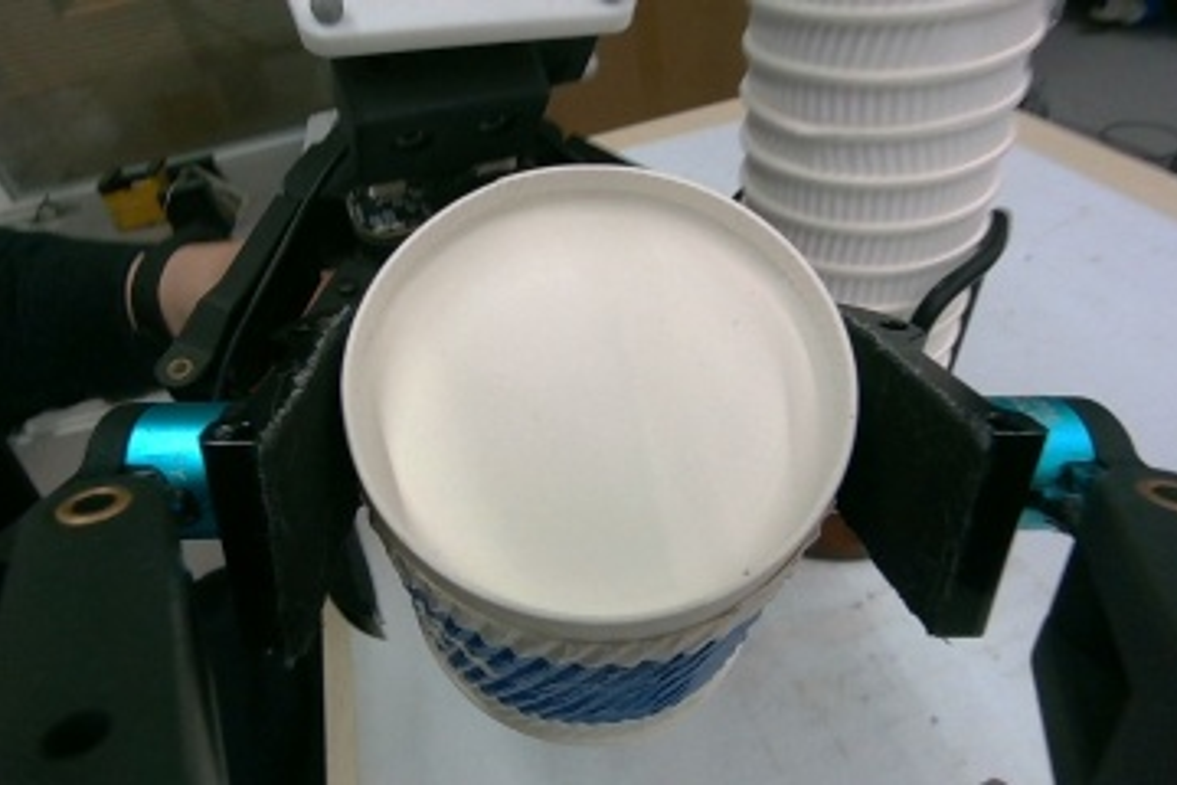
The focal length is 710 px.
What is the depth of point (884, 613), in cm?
26.7
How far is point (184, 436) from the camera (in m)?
0.085
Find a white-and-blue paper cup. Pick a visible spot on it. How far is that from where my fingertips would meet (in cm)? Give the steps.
Where the fingertips would meet: pixel (589, 445), depth: about 11.2 cm
White-and-blue paper cup: pixel (596, 387), depth: about 9.3 cm
Forward = object depth - fingertip depth = 9.3 - 11.2 = -1.9 cm
Right of the fingertips: about -0.1 cm
Down from the fingertips: about -0.9 cm
Distance = sqrt(forward^2 + right^2 + down^2) = sqrt((-1.9)^2 + (-0.1)^2 + (-0.9)^2) = 2.1 cm
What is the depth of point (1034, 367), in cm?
34.8
